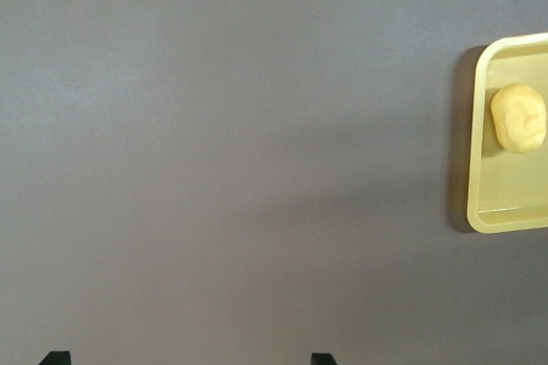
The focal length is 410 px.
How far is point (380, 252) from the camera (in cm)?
60.6
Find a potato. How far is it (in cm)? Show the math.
Location: (519, 117)
Edges: (512, 84), (527, 152)
Size in pixels = √((527 - 512)² + (152 - 84)²) = 70 px
Actual size ≈ 9.1 cm
Depth = focal length × actual size / size in pixels = 410 × 9.1 / 70 = 53.3 cm
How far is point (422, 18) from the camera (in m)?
0.519
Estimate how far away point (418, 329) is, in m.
0.639
